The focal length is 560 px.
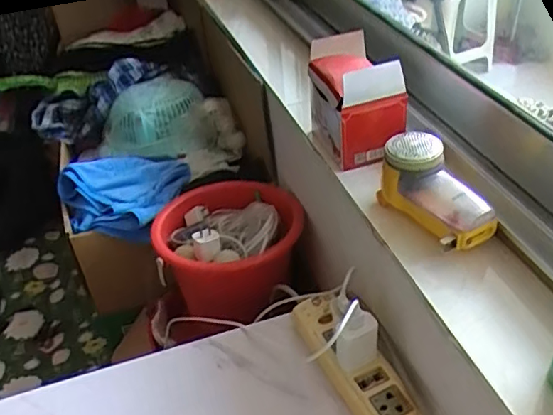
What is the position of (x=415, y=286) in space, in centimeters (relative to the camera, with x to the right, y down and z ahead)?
(12.2, 6.9, 49.3)

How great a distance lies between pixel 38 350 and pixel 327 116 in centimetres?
75.9

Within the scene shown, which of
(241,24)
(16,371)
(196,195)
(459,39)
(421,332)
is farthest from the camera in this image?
(459,39)

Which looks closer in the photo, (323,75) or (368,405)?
(368,405)

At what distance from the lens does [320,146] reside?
67.4 centimetres

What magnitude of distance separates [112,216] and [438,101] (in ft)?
1.70

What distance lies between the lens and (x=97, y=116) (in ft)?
3.82

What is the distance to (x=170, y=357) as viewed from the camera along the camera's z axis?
63.7 centimetres

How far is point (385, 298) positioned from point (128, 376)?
0.29 m

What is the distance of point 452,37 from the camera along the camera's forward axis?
2557 millimetres

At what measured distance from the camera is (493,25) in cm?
264.5

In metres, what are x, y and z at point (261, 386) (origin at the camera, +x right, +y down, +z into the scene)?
(-0.016, 0.188, 0.590)

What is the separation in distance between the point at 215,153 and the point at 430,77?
0.52 meters

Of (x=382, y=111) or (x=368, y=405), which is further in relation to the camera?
(x=382, y=111)

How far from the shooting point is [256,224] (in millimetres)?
785

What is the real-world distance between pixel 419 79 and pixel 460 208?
0.18 metres

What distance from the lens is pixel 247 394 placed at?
58.6 centimetres

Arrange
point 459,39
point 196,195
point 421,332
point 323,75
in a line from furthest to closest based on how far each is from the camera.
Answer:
point 459,39 → point 196,195 → point 323,75 → point 421,332

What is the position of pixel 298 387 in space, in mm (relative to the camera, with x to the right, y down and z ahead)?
(22, 183, 572)

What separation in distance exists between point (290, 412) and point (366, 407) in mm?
76

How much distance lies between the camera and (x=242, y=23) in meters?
1.25

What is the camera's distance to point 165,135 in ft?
3.52

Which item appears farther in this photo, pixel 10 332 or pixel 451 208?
pixel 10 332
